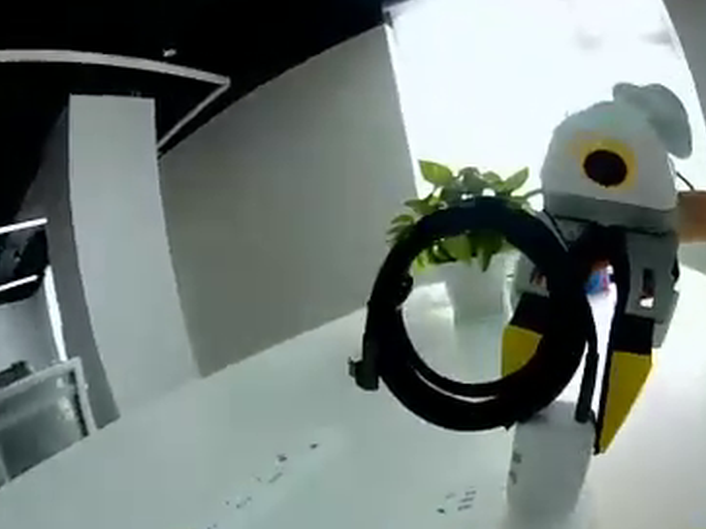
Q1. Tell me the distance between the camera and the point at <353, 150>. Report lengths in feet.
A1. 8.6 ft

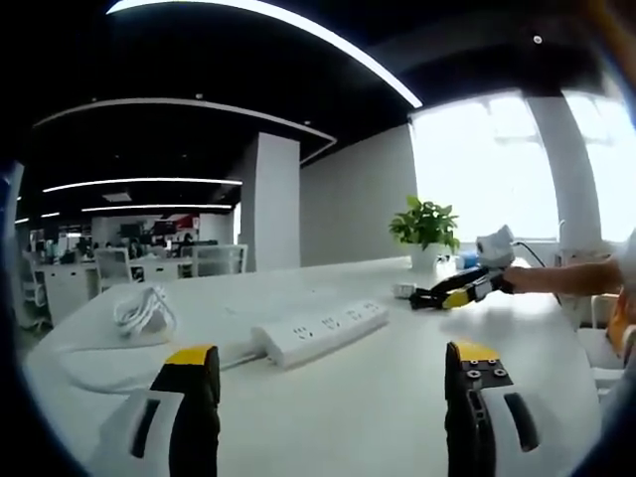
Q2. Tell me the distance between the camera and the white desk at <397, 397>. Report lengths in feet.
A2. 0.5 ft

